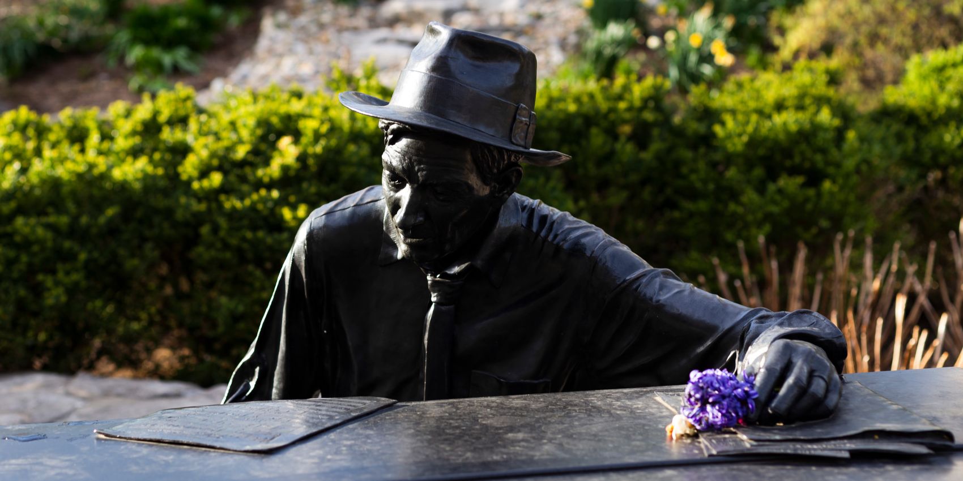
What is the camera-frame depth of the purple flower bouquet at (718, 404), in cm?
198.2
